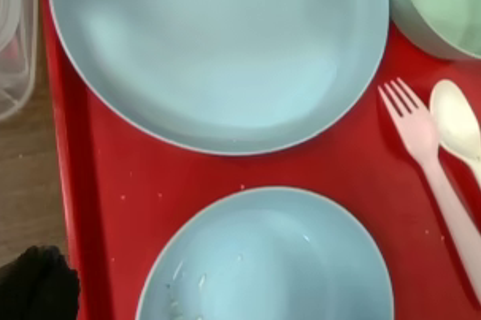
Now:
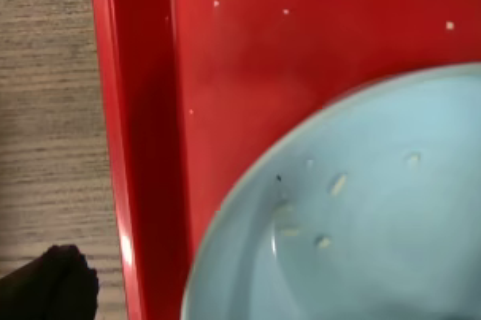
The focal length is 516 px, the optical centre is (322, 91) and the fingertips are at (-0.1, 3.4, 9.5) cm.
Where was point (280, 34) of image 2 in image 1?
[157, 205]
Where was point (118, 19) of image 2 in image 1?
[77, 211]
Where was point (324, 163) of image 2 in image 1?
[191, 271]
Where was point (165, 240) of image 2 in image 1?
out of view
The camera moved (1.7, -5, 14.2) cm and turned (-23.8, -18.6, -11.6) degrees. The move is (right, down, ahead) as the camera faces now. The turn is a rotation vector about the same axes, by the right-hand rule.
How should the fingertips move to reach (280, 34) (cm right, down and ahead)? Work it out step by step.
In image 1: (157, 205)
Lens distortion: small
With the camera's turn undone = (157, 205) rotated by (23.8, 18.6, 11.6) degrees = (334, -31)
Parallax in y = -31 − 34 = -65 px
Pixels from centre = -31 − 91 = -122 px
Depth = (focal length × move down − pixels from centre × move ahead) ÷ parallax = (516 × (-5) − (-122) × 14.2) ÷ (-65) = (-2580 − (-1732.4)) ÷ (-65) = -847.6 ÷ (-65) = 13.0 cm
Right of the camera = (x − centre x) × depth ÷ focal length = (280 − 322) × 13.0 ÷ 516 = -1.1 cm
Down from the camera = (y − centre y) × depth ÷ focal length = (34 − 91) × 13.0 ÷ 516 = -1.4 cm
From the fingertips = (right, down, depth) − fingertips = (-1.1, -1.4, 13.0) − (-0.1, 3.4, 9.5) = (-1.0, -4.8, 3.5) cm
Is that point where the fingertips would close? no
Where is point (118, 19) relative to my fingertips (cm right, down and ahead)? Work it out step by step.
In image 1: (77, 211)
Lens distortion: small
With the camera's turn undone = (77, 211) rotated by (23.8, 18.6, 11.6) degrees = (264, -39)
Parallax in x = 264 − 118 = 146 px
Pixels from centre = 264 − 322 = -58 px
Depth = (focal length × move right − pixels from centre × move ahead) ÷ parallax = (516 × 1.7 − (-58) × 14.2) ÷ 146 = (877.2 − (-823.6)) ÷ 146 = 1700.8 ÷ 146 = 11.6 cm
Right of the camera = (x − centre x) × depth ÷ focal length = (118 − 322) × 11.6 ÷ 516 = -4.6 cm
Down from the camera = (y − centre y) × depth ÷ focal length = (19 − 91) × 11.6 ÷ 516 = -1.6 cm
From the fingertips = (right, down, depth) − fingertips = (-4.6, -1.6, 11.6) − (-0.1, 3.4, 9.5) = (-4.5, -5.0, 2.1) cm
Is that point where the fingertips would close? no
